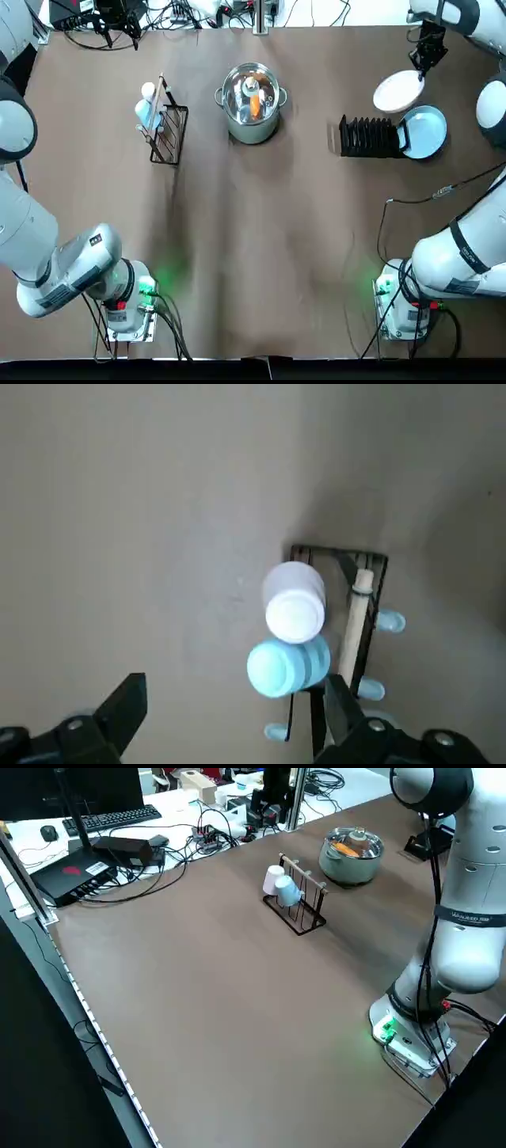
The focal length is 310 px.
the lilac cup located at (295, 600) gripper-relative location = Right by 4.4 centimeters, up by 1.4 centimeters, forward by 13.0 centimeters.
